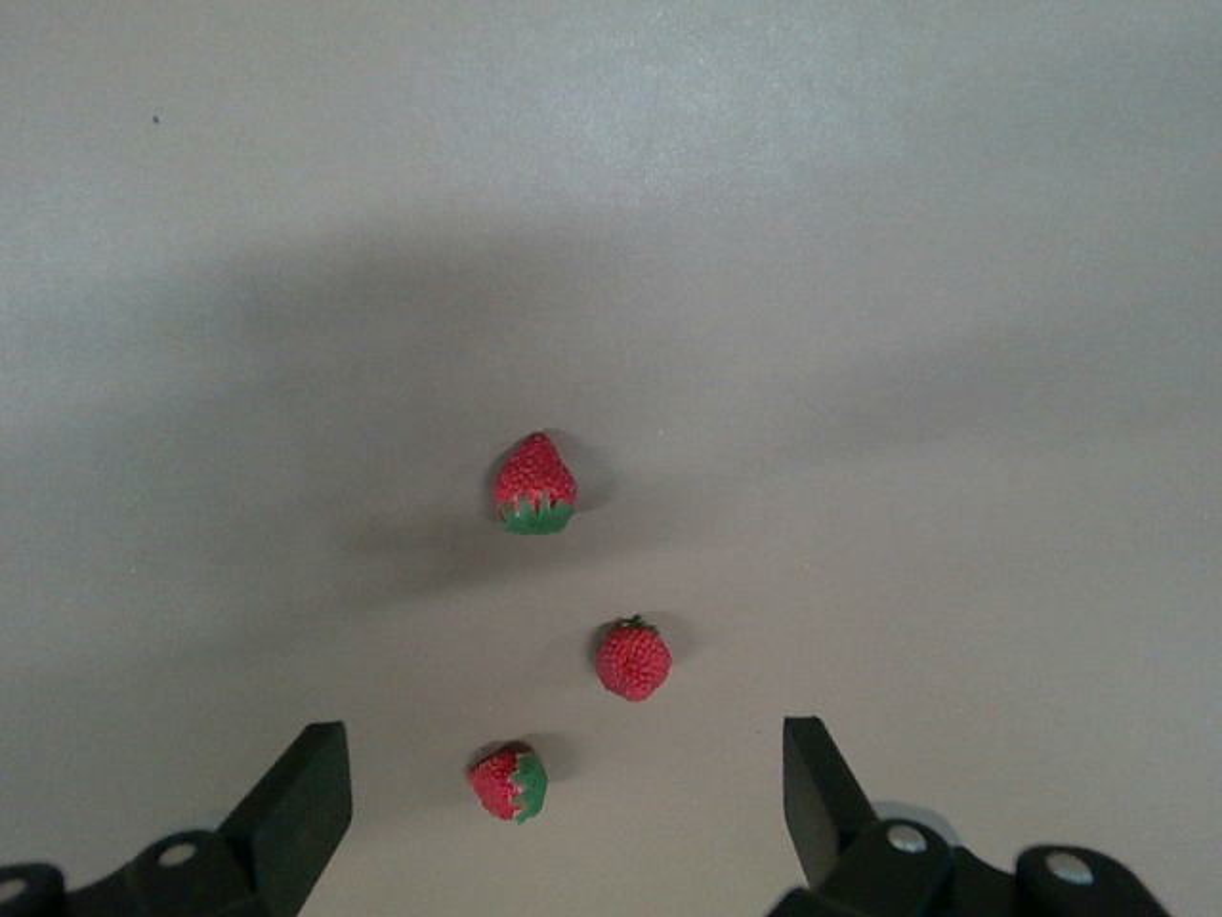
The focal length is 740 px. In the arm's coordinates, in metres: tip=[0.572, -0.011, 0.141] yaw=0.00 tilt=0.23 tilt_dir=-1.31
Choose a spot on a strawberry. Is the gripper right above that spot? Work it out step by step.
Strawberry: at (537, 488)
Going straight down, the gripper lands at: (563, 498)
Error right in the picture ≈ -0.011 m
Error up in the picture ≈ 0.004 m
Picture right, in the arm's axes = (cos(yaw), sin(yaw)) = (cos(0.00), sin(0.00)) = (1.000, 0.000)
Picture up, in the arm's axes = (-sin(yaw), cos(yaw)) = (0.000, 1.000)
Move = error right * picture right + error up * picture up = -0.011 * (1.000, 0.000) + 0.004 * (0.000, 1.000) = (-0.011, 0.004) m
Goal = tip + move = (0.572, -0.011) + (-0.011, 0.004) = (0.561, -0.007) m
Distance to move = sqrt((-0.011)^2 + 0.004^2) = 0.012 m
Lined up (within 0.02 m)? 0.012 < 0.02, so yes
